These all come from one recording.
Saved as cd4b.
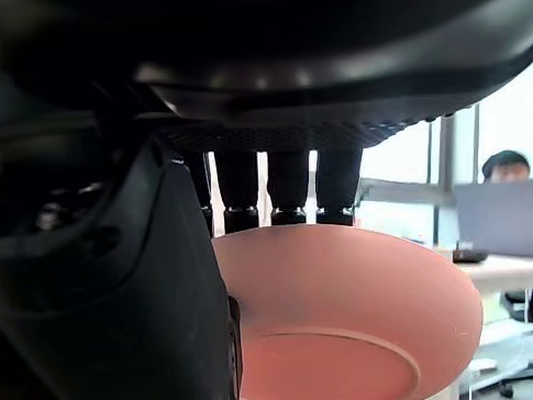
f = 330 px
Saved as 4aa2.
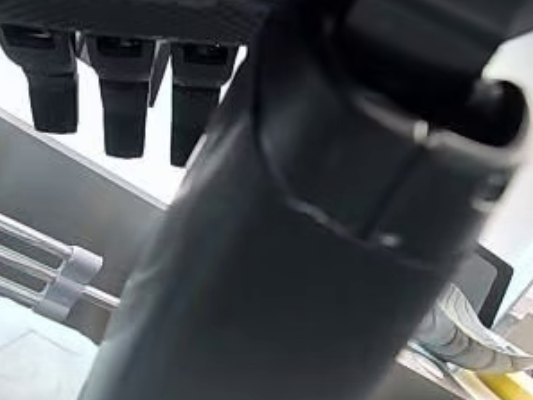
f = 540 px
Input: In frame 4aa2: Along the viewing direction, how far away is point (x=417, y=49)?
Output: approx. 6.4 centimetres
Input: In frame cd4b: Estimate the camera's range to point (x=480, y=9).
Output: approx. 4.7 centimetres
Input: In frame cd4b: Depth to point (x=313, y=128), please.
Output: approx. 7.5 centimetres
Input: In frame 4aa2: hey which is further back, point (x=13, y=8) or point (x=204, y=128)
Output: point (x=204, y=128)
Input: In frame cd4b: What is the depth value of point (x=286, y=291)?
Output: approx. 10.3 centimetres
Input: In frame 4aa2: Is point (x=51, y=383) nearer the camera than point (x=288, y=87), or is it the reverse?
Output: point (x=288, y=87)
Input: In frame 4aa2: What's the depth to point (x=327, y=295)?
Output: approx. 6.7 centimetres
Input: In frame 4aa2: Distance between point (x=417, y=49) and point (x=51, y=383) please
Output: approx. 15.5 centimetres
